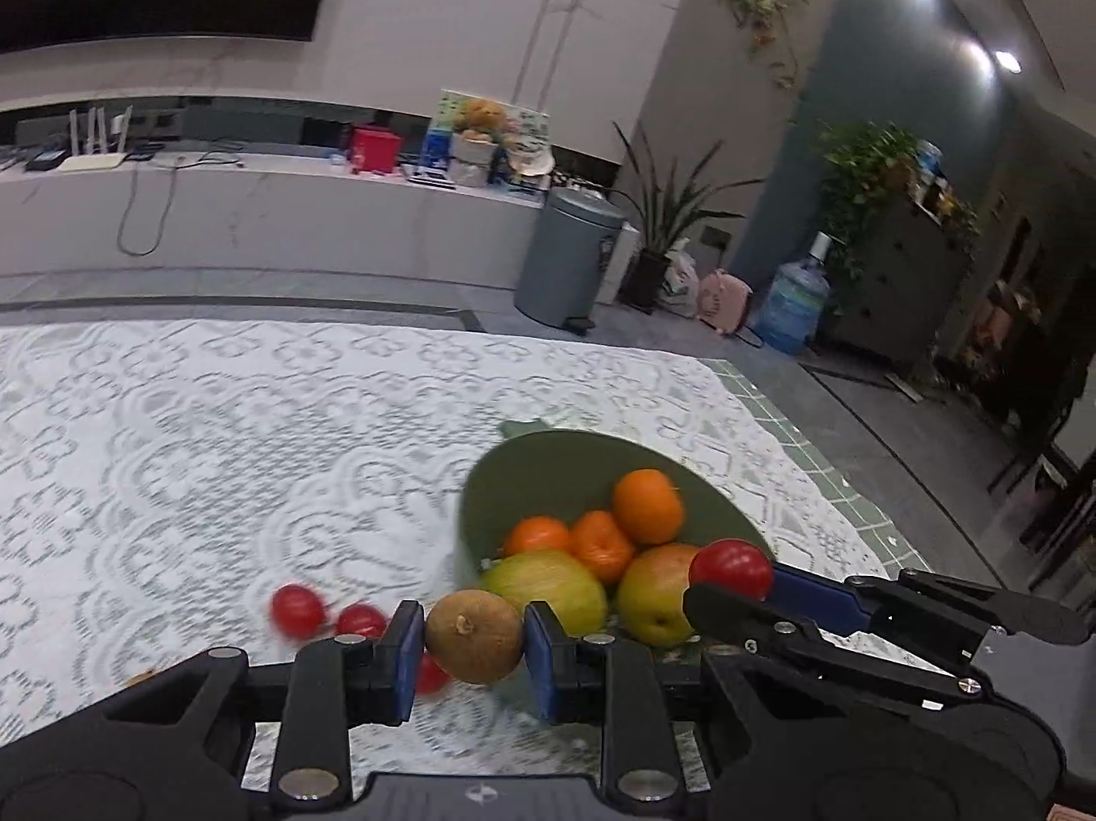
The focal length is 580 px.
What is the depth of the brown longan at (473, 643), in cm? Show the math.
Real span ≈ 2.5 cm
Edge pixels: (470, 683), (479, 589)
Span in the image = √((479 - 470)² + (683 - 589)²) = 94 px
Distance from the camera = focal length × real span / span in the image = 580 × 2.5 / 94 = 15.4 cm
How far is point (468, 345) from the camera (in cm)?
58.8
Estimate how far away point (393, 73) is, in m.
1.48
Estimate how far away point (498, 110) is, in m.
1.63
